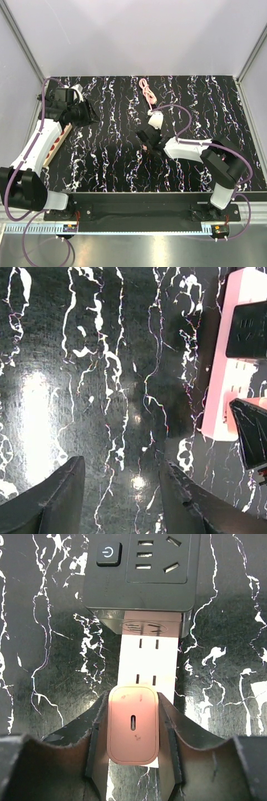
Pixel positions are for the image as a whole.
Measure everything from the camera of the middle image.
In which direction and by how much should the end effector translate sideways to align with the strip @ (x=220, y=389)? (in m) Answer in JSON. Use signs: + is right.
Answer: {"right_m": 0.111}
Figure out the distance from the fingertips to the plug @ (x=258, y=401). (in m) Answer in JSON.
Answer: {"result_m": 0.241}
If the gripper moves 0.08 metres in the direction it points, is it still short of the strip @ (x=220, y=389), or not? Answer in JSON.
Answer: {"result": true}
